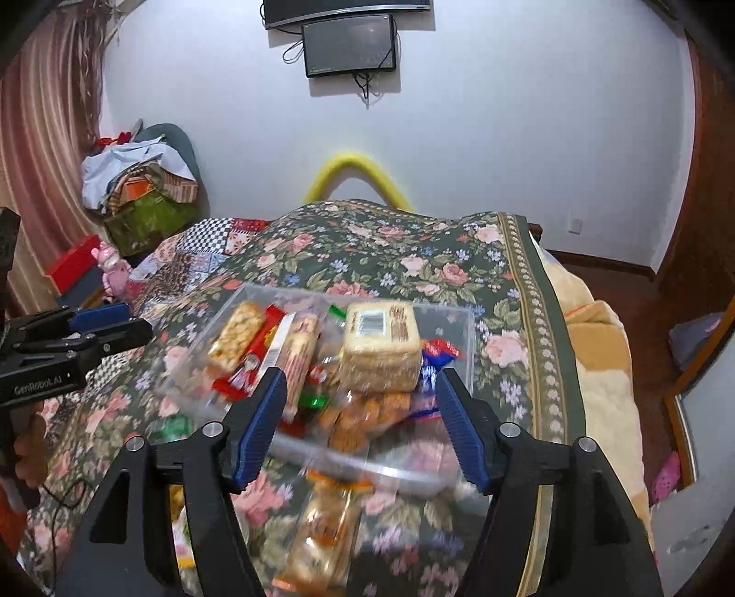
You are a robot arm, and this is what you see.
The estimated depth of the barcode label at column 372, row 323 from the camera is 215 mm.
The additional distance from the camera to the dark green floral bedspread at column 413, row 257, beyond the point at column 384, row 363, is 292 mm.
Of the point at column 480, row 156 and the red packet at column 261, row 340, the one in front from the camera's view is the red packet at column 261, row 340.
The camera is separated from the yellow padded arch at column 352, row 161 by 1234 mm.
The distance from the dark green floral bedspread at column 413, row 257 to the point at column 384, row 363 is 325 mm.
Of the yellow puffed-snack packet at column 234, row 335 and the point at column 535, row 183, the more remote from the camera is the point at column 535, row 183.
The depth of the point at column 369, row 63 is 857 mm.
